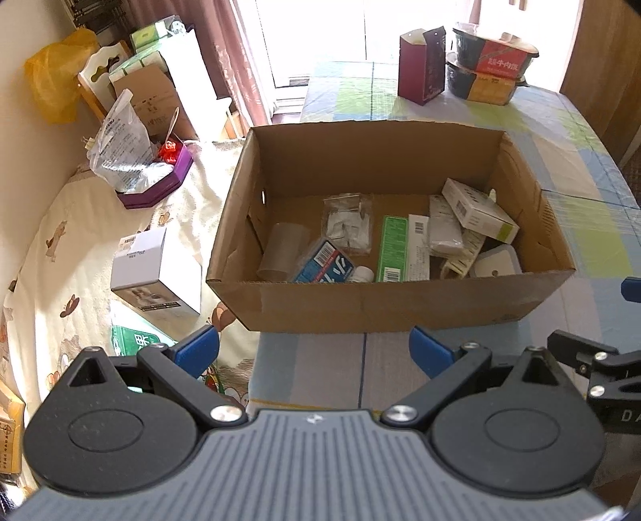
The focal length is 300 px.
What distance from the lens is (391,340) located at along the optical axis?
0.319 meters

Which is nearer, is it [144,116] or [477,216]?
[477,216]

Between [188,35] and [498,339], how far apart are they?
4.655ft

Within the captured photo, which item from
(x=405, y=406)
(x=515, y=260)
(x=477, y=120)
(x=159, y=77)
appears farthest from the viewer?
(x=159, y=77)

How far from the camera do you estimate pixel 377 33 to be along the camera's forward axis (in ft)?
4.594

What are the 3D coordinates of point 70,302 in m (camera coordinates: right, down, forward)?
(-0.792, 0.151, 0.724)

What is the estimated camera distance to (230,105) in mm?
1429

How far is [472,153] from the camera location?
1.141 ft

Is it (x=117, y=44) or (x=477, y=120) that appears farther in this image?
(x=117, y=44)

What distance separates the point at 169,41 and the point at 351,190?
1.019 meters

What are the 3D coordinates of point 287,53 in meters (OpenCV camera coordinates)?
(-0.172, -1.314, 1.619)

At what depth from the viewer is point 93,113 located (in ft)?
3.156

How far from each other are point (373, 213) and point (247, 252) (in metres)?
0.190

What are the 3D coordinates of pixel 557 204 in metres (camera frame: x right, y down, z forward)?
(0.429, -0.090, 0.392)

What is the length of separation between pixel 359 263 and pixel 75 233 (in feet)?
3.597

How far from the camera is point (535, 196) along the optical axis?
0.844ft

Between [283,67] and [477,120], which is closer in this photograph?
[477,120]

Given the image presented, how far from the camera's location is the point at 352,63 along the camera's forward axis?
0.676 metres

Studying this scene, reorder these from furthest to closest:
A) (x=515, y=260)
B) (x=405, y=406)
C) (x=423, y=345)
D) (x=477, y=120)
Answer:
(x=477, y=120), (x=515, y=260), (x=423, y=345), (x=405, y=406)

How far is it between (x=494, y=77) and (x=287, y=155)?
19.64 inches

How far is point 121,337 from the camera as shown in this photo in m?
0.382

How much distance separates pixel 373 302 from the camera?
249 mm

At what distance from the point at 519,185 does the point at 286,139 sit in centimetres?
29.3
